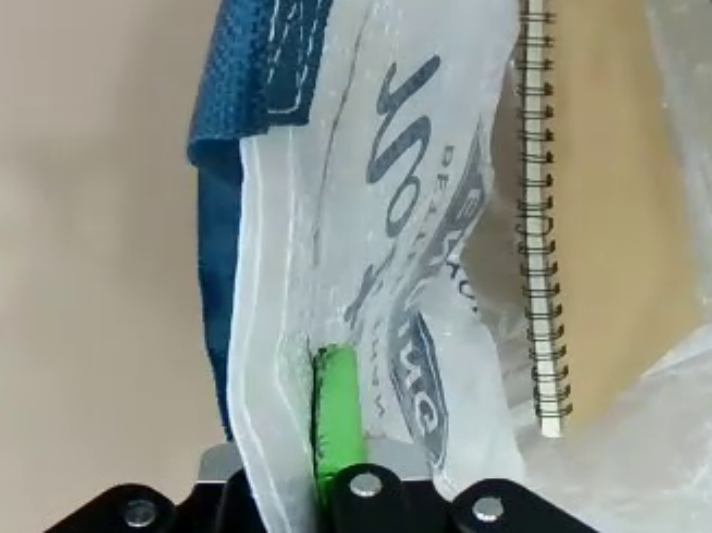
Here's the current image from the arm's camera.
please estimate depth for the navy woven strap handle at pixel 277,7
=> ~10.1 cm
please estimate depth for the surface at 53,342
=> ~34.3 cm
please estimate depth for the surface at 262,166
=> ~10.4 cm
